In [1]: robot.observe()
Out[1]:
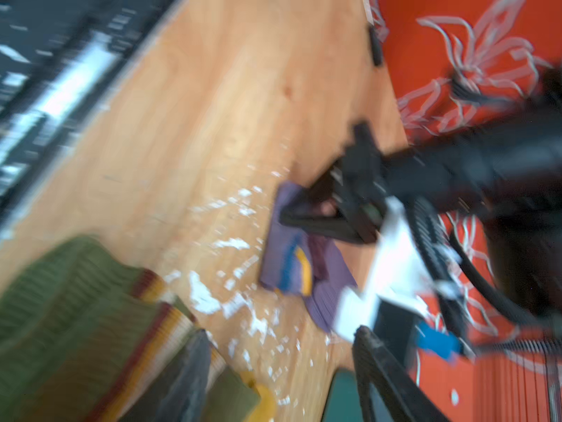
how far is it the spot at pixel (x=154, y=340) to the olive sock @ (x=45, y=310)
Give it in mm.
~58 millimetres
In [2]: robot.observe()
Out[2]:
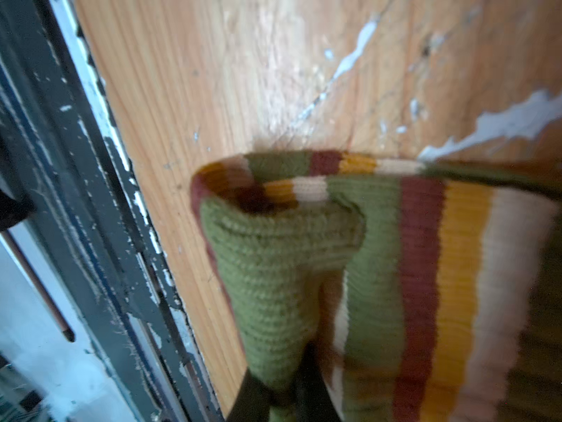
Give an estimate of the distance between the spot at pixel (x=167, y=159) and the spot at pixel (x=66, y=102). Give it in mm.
~59 millimetres
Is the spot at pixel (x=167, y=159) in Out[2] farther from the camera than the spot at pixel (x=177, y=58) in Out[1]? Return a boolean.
false
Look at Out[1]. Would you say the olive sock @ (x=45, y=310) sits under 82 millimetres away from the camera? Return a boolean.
false
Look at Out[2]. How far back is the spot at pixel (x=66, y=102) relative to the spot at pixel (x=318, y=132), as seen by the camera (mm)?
~38 millimetres
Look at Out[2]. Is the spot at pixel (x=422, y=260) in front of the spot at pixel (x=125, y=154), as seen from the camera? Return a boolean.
true
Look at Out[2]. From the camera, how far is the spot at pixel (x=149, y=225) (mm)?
~119 millimetres
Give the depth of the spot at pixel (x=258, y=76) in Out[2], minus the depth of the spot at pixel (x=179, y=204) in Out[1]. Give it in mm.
-99 millimetres
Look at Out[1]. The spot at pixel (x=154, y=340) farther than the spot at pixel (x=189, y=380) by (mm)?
~70 millimetres
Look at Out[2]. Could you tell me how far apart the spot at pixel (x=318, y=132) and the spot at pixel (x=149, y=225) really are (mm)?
~97 millimetres
